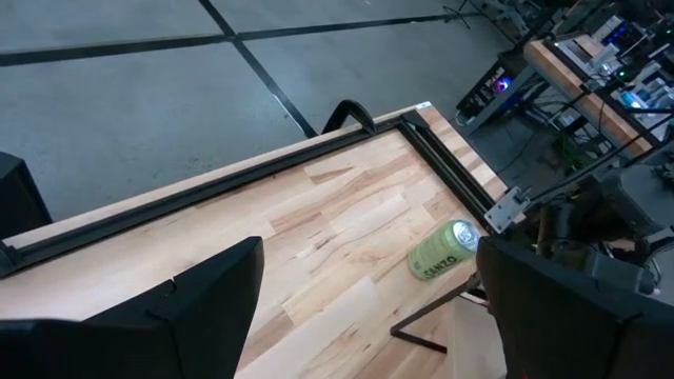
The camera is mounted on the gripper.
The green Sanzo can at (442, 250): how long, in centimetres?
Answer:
13.4 centimetres.
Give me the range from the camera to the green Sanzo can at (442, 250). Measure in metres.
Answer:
0.543 metres.
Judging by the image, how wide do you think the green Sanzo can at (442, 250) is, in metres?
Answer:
0.066 metres.
